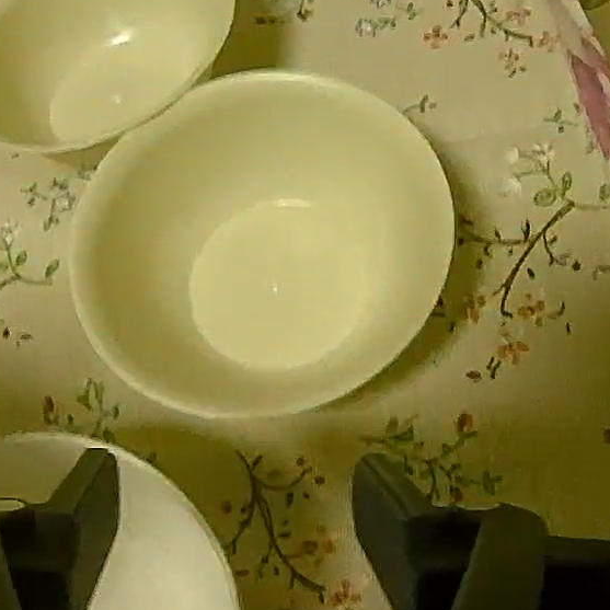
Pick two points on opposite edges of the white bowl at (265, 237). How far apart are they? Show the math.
Real size ≈ 11.3 cm
Edge pixels: (103, 358), (422, 137)
Size in pixels = √((422 - 103)² + (358 - 137)²) = 388 px
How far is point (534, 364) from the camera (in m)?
0.23
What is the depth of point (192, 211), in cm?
27.3
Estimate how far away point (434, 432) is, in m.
0.23
